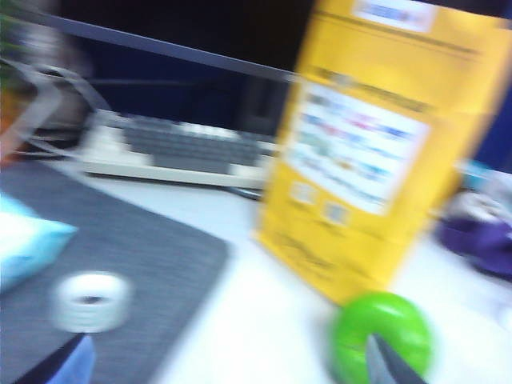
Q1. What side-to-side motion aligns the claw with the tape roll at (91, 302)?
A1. Left 0.114 m.

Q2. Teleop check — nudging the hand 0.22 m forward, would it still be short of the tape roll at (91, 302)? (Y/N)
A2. N.

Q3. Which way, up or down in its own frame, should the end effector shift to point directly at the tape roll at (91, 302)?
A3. Down.

